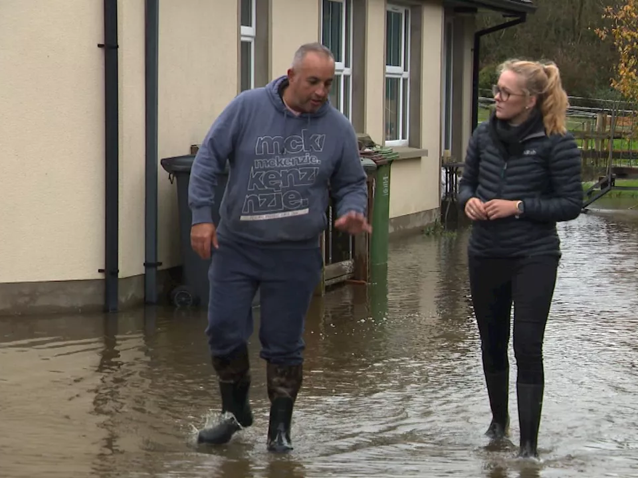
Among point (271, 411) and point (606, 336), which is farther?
point (606, 336)

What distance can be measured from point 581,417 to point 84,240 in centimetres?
452

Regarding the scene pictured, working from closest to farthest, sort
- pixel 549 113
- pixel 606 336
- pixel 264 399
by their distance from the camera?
pixel 549 113 → pixel 264 399 → pixel 606 336

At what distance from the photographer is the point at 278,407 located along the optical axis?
19.9 feet

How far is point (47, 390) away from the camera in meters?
7.40

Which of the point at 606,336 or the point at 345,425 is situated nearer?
the point at 345,425

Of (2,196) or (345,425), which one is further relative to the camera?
(2,196)

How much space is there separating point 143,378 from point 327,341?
166 cm

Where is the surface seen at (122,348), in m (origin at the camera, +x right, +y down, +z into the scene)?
(-1.22, 0.68, 8.72)

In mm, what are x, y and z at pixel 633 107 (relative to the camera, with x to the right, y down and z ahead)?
(7240, -3036, 32006)

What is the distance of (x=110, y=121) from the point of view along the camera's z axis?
9988 mm

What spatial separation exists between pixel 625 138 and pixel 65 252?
2059 centimetres

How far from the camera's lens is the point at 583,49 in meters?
41.3

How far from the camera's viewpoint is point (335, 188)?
6234 mm

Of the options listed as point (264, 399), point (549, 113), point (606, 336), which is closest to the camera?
point (549, 113)

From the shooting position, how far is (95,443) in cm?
622

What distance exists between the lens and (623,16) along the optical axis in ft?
104

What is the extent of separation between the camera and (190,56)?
11074 millimetres

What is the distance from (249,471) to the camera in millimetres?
5732

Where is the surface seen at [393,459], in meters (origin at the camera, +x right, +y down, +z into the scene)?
(0.32, 0.94, 5.96)

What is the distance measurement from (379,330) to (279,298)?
3.48 metres

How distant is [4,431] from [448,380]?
253 centimetres

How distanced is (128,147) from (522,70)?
4785mm
